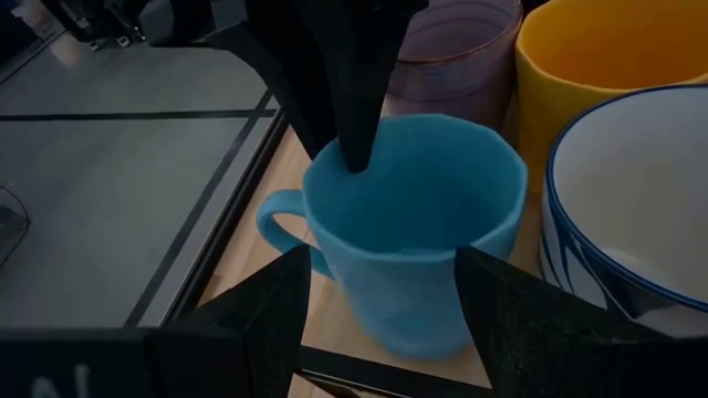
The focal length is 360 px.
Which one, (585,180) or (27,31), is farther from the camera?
(27,31)

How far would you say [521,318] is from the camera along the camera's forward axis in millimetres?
73

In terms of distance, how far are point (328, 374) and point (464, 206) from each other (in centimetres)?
10.3

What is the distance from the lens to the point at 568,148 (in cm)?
12.7

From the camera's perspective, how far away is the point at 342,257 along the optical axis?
122 millimetres

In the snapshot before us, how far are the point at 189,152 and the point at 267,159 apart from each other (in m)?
1.812

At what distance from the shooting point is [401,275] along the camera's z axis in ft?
0.381

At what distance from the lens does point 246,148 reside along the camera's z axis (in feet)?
6.568

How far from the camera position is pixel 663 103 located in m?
0.126

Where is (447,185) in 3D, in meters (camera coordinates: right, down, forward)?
(0.043, -0.008, 0.168)

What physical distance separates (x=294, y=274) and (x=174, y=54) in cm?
350.8

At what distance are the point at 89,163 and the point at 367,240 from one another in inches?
111.02

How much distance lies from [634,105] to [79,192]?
2.749m

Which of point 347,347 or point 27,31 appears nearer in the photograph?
point 347,347

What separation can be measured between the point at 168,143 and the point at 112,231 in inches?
25.36

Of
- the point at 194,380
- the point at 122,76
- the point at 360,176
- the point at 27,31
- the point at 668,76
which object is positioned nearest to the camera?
the point at 194,380

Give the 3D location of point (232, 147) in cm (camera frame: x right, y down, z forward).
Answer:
(-70.6, -31.2, 204.0)

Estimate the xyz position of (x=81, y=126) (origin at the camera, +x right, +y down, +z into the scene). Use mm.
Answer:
(-2080, -572, 2676)

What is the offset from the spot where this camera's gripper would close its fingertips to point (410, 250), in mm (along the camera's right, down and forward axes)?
(20, 8, 90)

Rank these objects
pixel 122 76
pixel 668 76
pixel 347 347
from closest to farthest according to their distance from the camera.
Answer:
pixel 668 76 → pixel 347 347 → pixel 122 76

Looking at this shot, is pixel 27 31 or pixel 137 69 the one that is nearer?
pixel 137 69

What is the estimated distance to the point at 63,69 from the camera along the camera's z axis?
3.449 metres

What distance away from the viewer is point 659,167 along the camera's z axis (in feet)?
0.457

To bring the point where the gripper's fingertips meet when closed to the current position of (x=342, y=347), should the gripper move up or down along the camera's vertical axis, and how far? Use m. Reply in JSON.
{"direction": "down", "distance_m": 0.121}

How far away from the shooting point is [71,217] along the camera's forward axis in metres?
2.073

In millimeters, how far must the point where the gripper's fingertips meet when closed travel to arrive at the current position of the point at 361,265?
12

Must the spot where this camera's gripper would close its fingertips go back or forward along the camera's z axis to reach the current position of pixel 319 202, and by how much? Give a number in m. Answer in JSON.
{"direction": "forward", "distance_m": 0.038}
